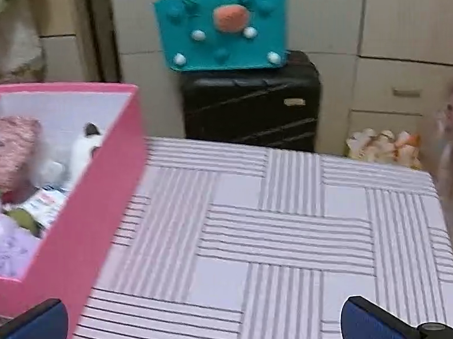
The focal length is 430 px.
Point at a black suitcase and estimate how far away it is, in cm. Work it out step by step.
Pixel: (253, 102)
Endpoints: (179, 88), (320, 103)
Apparent span = √((320 − 179)² + (103 − 88)²) = 142 px
True span ≈ 34.3 cm
Depth = focal length × true span / apparent span = 430 × 34.3 / 142 = 103.9 cm
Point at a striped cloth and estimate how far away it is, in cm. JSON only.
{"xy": [267, 245], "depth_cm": 42.0}
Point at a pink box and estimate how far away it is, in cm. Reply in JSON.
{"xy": [72, 245], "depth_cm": 33.4}
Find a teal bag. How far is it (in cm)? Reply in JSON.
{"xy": [224, 25], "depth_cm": 87.1}
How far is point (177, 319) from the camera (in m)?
0.359
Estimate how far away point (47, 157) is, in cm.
45.7
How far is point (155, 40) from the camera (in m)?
1.118
